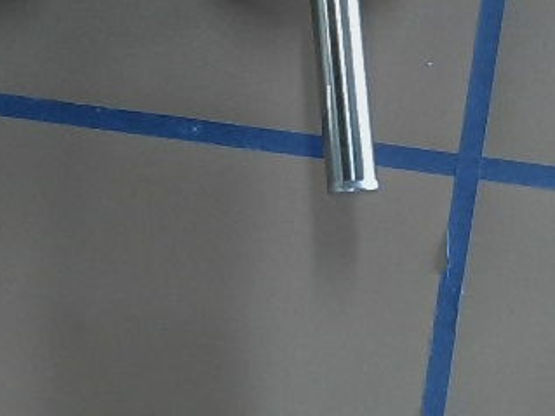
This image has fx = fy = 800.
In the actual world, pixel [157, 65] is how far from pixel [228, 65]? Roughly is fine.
around 3 centimetres
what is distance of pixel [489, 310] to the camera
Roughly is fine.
around 34 centimetres
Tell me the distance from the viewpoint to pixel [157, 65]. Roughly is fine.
around 35 centimetres
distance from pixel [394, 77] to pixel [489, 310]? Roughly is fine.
around 11 centimetres
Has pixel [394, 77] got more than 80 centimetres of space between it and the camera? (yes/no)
no
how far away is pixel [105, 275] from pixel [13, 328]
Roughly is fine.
around 5 centimetres
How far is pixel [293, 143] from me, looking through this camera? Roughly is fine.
around 35 centimetres
